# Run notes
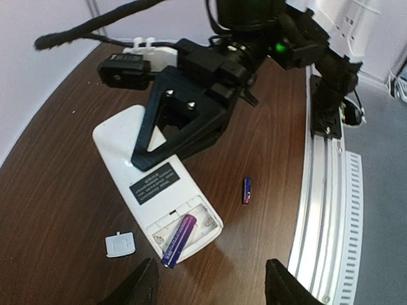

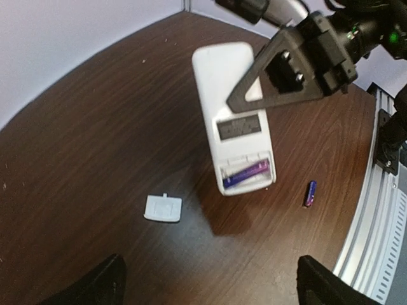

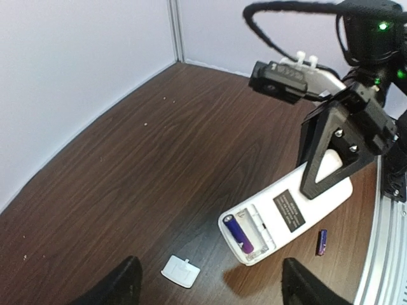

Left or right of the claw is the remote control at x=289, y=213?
Pretty sure it's right.
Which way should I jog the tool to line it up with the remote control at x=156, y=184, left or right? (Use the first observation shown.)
The answer is left.
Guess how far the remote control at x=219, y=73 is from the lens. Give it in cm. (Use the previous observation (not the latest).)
Looks like 16.8 cm.
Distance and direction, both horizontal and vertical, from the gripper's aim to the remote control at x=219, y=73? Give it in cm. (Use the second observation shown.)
Approximately 0.6 cm to the right and 8.2 cm up.
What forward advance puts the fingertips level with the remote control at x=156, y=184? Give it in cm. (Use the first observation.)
Around 7.2 cm forward.
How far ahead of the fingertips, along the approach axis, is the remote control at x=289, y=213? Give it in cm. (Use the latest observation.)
The remote control at x=289, y=213 is 7.7 cm ahead.
